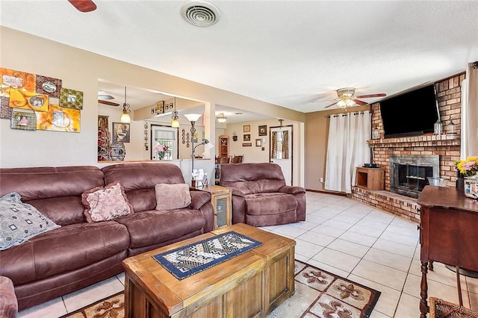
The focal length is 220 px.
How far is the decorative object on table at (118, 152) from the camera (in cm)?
358.4
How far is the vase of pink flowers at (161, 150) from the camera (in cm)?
353.1
